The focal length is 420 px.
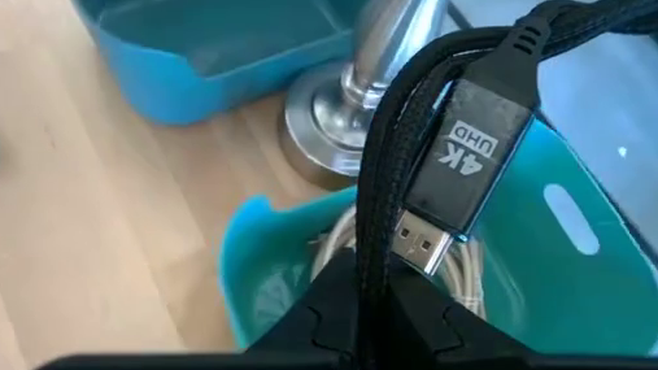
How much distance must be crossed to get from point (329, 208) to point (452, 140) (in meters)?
0.211

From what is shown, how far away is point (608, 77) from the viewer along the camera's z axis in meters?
1.945

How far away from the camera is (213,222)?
0.348m

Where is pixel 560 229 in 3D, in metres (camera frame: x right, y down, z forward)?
(0.187, 0.036, 0.340)

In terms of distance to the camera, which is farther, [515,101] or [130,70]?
[130,70]

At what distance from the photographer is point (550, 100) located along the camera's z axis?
5.860ft

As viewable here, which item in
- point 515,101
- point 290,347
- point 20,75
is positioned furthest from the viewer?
point 20,75

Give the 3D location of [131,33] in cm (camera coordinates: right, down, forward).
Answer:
(-18.8, -14.5, 40.3)

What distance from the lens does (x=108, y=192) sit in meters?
0.336

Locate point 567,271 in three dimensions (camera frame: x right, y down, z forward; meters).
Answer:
(0.191, 0.070, 0.335)

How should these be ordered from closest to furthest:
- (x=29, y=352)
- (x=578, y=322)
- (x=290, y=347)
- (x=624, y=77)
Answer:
1. (x=290, y=347)
2. (x=29, y=352)
3. (x=578, y=322)
4. (x=624, y=77)

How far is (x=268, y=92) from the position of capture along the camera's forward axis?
397 millimetres

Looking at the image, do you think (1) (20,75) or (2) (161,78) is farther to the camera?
(1) (20,75)

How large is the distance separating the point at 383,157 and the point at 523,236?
0.315 meters

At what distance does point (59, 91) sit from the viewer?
363 millimetres

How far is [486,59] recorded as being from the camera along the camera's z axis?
0.334 feet

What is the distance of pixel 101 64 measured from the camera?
15.12 inches

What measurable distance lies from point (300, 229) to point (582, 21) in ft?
0.783

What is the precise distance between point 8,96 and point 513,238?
0.445 meters

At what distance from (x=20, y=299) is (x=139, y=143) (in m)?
0.146

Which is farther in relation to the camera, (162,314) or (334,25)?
(334,25)

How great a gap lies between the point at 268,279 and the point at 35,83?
261mm

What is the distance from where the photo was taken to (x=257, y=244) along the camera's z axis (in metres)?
0.294
